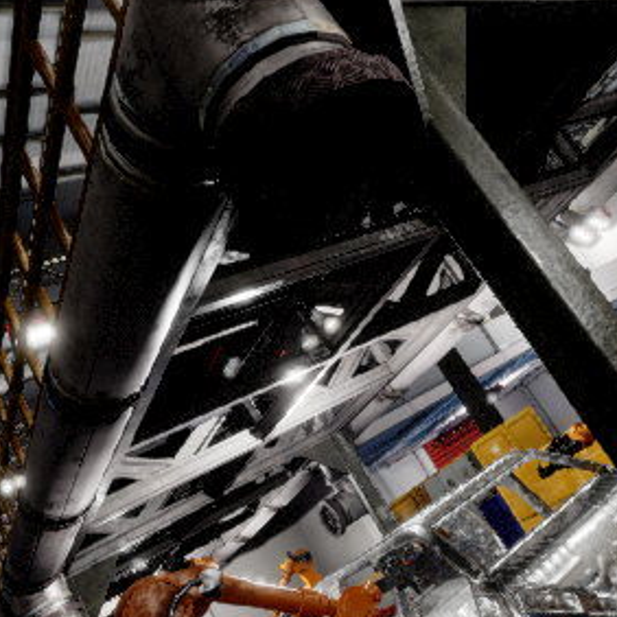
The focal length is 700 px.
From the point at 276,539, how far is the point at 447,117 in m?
18.9

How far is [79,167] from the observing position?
11.9 m

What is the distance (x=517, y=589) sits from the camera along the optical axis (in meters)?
4.22

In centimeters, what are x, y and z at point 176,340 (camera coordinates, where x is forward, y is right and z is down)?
(408, -70, 16)

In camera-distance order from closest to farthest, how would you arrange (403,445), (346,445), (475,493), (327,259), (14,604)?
(327,259), (475,493), (14,604), (346,445), (403,445)

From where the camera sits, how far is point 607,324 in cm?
181

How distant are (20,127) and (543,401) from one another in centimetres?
3447

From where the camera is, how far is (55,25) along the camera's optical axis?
9.17 meters

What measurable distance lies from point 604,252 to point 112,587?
991 inches

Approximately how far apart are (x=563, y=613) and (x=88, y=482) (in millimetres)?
3088

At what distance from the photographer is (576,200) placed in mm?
6249

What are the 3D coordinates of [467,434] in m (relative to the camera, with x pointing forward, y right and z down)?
(33.82, 7.87, 6.03)

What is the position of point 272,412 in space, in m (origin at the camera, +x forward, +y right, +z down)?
(7.72, -0.33, 1.08)

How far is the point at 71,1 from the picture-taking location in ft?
12.1

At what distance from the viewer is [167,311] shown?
328 cm

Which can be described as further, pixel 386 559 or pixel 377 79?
pixel 386 559

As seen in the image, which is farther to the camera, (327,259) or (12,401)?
(12,401)

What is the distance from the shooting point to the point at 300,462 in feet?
38.9

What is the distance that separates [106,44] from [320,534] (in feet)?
45.2

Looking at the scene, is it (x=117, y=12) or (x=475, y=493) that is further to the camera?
(x=475, y=493)

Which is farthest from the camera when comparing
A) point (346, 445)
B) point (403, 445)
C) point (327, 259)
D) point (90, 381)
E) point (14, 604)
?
point (403, 445)

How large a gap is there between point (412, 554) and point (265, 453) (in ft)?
9.57

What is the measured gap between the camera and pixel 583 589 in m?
3.72
